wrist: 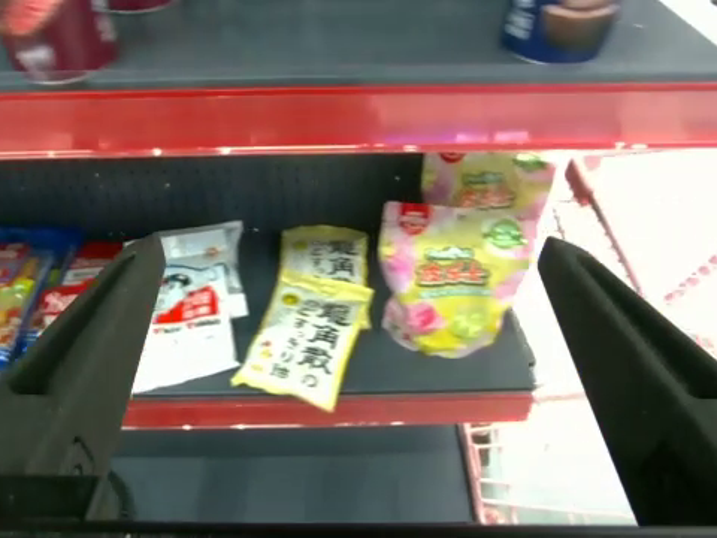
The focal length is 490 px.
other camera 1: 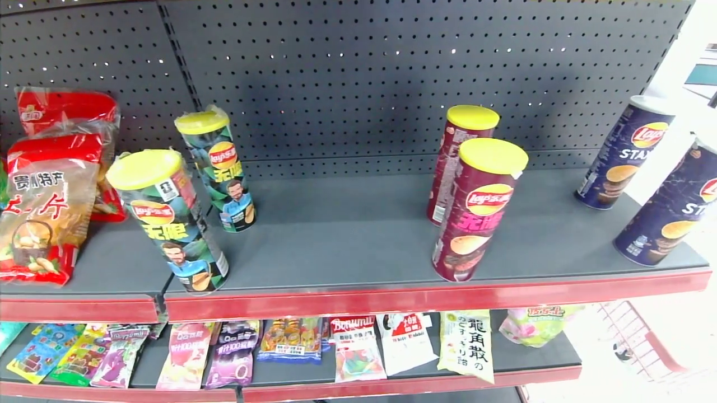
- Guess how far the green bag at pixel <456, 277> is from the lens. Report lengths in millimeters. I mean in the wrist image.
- About 575 mm from the camera.
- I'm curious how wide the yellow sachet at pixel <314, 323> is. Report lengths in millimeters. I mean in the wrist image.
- 123 mm wide.
